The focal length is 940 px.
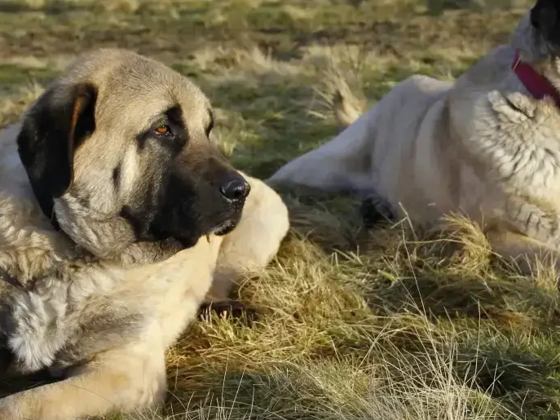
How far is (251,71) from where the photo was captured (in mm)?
8801

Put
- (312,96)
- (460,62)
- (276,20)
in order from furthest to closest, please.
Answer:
1. (276,20)
2. (460,62)
3. (312,96)

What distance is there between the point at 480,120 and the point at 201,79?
483cm

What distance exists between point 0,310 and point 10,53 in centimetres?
916

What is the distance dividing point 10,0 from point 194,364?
13718mm

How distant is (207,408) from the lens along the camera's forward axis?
2.83m

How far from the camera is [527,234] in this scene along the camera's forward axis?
417cm

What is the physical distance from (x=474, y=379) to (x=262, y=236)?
1490 mm

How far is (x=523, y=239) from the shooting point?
4060mm

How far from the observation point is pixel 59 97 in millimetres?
2945

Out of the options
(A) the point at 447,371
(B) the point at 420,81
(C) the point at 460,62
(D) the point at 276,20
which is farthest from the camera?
(D) the point at 276,20

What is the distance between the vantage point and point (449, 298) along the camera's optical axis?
12.2ft

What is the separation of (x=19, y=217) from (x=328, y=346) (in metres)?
1.15

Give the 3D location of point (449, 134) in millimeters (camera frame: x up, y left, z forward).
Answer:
(359, -804, 4483)

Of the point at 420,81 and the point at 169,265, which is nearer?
the point at 169,265

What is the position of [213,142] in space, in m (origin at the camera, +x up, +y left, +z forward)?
(0.25, 0.24, 3.43)

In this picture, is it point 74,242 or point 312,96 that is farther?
point 312,96

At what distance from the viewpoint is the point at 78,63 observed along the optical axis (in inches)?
127

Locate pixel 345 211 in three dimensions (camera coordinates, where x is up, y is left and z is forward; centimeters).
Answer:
(-1, -34, 499)

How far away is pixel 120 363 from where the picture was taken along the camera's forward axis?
118 inches

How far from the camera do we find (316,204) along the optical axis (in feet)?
16.7

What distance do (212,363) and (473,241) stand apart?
137cm

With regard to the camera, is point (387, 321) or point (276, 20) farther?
point (276, 20)
